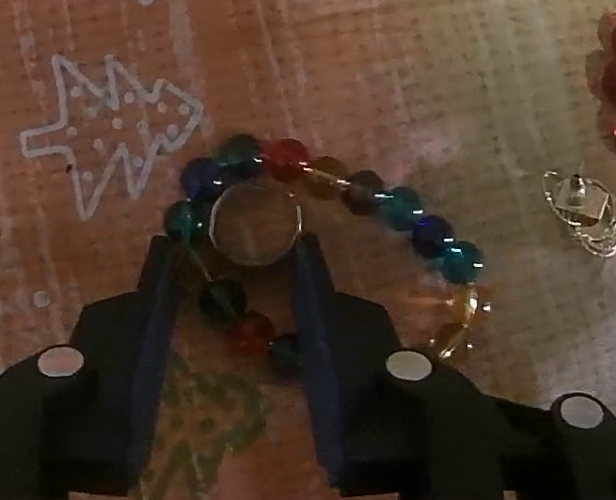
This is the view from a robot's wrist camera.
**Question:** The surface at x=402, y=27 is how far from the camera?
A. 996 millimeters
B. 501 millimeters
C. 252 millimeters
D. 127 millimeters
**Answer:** D

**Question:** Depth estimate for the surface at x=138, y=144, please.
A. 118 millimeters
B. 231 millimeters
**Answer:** A

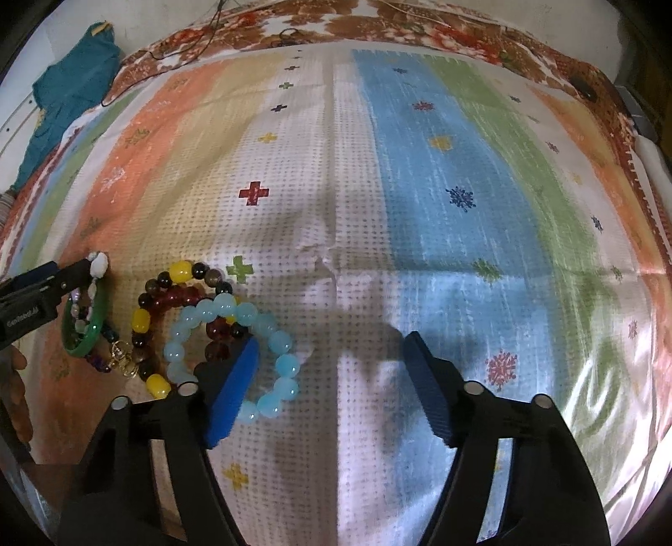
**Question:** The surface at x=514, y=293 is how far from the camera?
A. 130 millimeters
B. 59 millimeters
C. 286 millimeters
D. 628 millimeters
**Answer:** A

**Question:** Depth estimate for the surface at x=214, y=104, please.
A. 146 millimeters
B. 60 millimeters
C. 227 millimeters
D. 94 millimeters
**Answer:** C

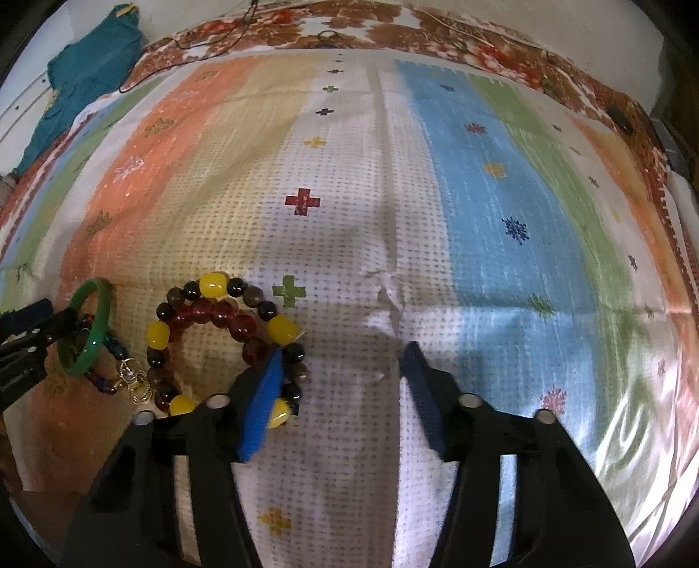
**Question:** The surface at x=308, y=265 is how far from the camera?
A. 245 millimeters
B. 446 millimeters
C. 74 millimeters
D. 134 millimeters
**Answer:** D

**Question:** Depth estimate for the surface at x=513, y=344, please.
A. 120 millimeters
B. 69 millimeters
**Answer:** A

